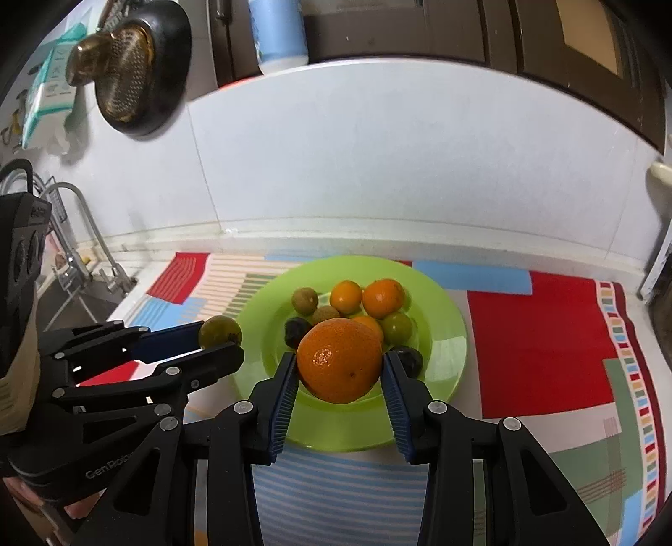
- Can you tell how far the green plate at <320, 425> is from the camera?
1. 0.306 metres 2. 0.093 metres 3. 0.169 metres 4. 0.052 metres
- 3. 0.169 metres
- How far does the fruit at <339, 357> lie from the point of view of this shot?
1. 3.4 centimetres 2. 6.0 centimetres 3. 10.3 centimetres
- 3. 10.3 centimetres
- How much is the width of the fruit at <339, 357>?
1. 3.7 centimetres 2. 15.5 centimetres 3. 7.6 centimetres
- 1. 3.7 centimetres
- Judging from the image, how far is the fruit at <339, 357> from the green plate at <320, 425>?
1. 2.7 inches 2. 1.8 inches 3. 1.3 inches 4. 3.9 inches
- 4. 3.9 inches
